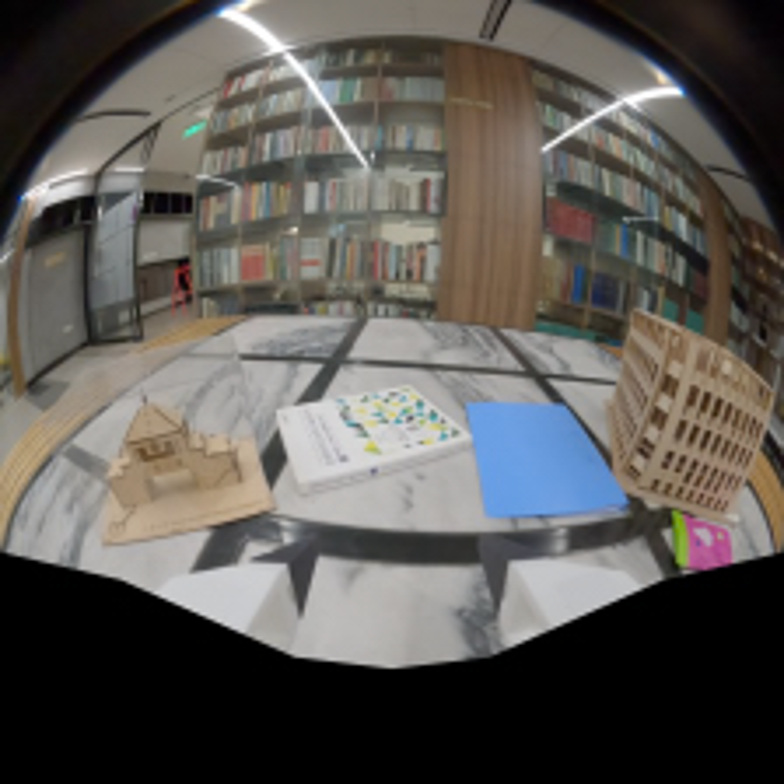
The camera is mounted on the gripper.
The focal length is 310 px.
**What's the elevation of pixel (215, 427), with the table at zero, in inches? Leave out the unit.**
3.8

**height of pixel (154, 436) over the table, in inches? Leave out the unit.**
4.2

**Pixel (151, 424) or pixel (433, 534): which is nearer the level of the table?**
pixel (433, 534)

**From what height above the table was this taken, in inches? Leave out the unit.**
11.4

